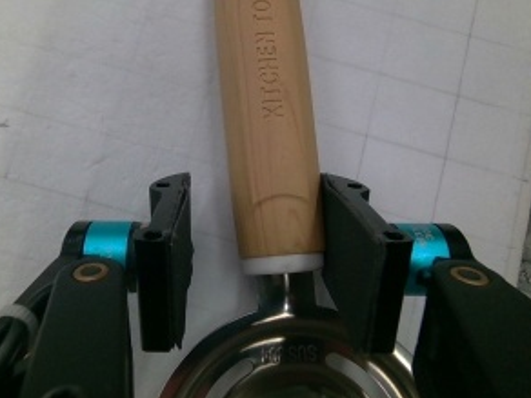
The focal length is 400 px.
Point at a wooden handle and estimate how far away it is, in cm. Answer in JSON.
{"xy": [260, 37], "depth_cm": 10.0}
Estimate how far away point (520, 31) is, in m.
0.120
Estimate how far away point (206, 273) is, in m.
0.110
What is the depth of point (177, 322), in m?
0.073
